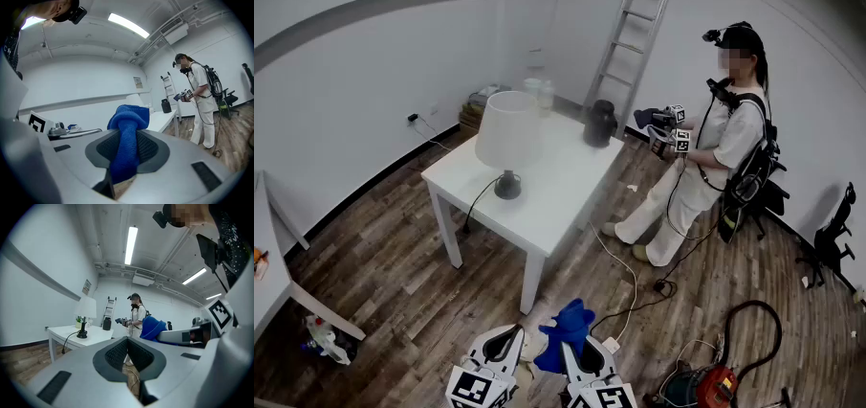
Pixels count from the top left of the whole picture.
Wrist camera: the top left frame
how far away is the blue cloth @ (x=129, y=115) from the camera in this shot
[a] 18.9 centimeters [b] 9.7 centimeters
b

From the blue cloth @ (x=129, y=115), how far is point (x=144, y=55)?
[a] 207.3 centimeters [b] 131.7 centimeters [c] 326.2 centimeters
c

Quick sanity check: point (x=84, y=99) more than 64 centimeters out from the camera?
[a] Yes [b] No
a

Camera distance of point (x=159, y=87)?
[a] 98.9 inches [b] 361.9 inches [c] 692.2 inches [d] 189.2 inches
a

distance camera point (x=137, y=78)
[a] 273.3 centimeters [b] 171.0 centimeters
a

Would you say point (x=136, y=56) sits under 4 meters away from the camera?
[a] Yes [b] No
a

